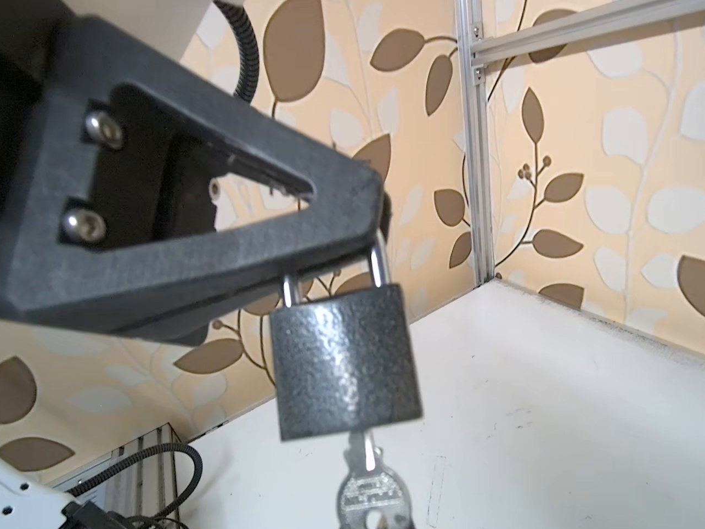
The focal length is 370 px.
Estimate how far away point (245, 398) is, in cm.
70.7
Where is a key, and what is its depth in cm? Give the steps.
Location: (374, 488)
Opposite edges: (339, 491), (405, 485)
Span in the image = √((405 - 339)² + (491 - 485)²) = 66 px
Real span ≈ 1.6 cm
Depth = focal length × real span / span in the image = 370 × 1.6 / 66 = 9.0 cm
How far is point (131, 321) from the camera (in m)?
0.09
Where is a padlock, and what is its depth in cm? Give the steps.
Location: (345, 371)
Opposite edges: (273, 347), (407, 324)
Span in the image = √((407 - 273)² + (347 - 324)²) = 136 px
Real span ≈ 2.9 cm
Depth = focal length × real span / span in the image = 370 × 2.9 / 136 = 7.9 cm
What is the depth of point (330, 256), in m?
0.08
